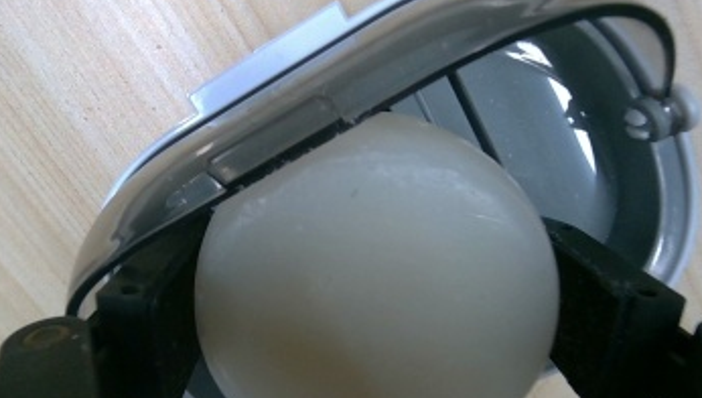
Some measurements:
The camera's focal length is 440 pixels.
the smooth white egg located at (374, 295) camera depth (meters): 0.07
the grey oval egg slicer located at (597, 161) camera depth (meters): 0.11
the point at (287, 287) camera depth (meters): 0.07
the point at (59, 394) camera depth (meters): 0.05
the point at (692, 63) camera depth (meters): 0.13
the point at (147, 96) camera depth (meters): 0.13
